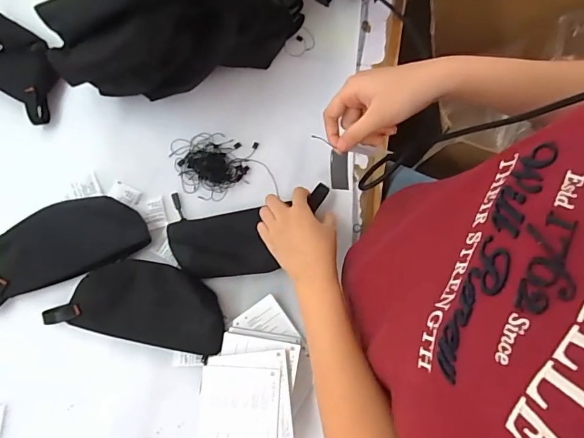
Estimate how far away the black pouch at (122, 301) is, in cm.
52.1
